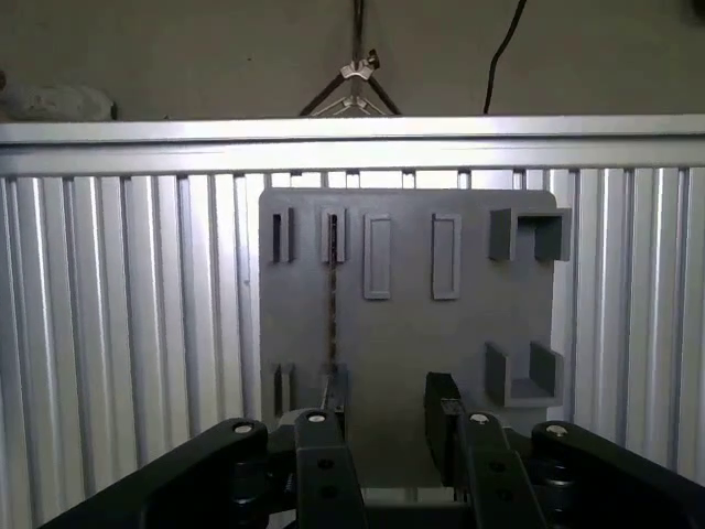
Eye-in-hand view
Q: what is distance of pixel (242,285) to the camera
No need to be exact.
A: 31 cm
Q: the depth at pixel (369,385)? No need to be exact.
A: 31 cm
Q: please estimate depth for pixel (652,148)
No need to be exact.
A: 31 cm
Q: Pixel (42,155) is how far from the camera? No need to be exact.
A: 30 cm
